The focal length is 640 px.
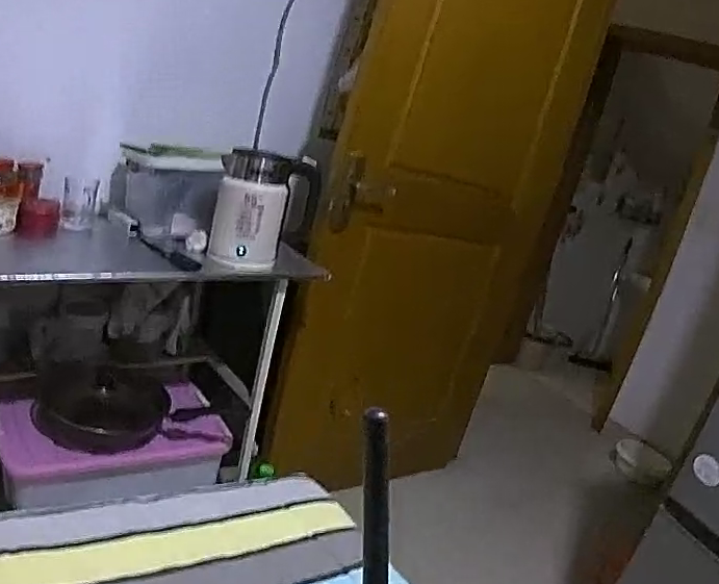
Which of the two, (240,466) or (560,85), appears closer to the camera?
(240,466)

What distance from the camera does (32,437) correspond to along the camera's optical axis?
1.216 m

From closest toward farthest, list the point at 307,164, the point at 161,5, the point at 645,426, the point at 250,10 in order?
1. the point at 307,164
2. the point at 161,5
3. the point at 250,10
4. the point at 645,426

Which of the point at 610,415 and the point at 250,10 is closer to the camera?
the point at 250,10

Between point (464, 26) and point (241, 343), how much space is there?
97.3 centimetres

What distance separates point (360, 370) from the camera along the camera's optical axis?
1.740 meters

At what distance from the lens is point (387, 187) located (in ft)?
5.077

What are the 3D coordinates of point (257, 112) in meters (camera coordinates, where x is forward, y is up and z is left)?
(1.683, 0.496, 0.271)

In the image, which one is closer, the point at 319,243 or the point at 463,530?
the point at 319,243

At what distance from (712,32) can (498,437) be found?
7.170 ft

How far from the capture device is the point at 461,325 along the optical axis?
1947mm

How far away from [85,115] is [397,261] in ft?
2.870

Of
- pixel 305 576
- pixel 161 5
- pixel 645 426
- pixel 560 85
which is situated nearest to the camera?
pixel 305 576

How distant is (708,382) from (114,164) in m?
2.495

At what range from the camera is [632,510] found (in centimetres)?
224.1

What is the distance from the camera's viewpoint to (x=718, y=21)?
98.69 inches

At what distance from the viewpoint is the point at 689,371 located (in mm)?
2637

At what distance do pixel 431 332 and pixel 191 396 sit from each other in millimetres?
728

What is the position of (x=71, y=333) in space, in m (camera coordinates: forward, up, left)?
(1.411, -0.068, 0.680)

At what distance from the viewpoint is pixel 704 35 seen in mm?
2562

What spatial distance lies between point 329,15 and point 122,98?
0.610m

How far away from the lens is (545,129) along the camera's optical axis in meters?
1.829

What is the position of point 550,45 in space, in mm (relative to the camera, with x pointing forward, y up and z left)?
(1697, 738, -527)
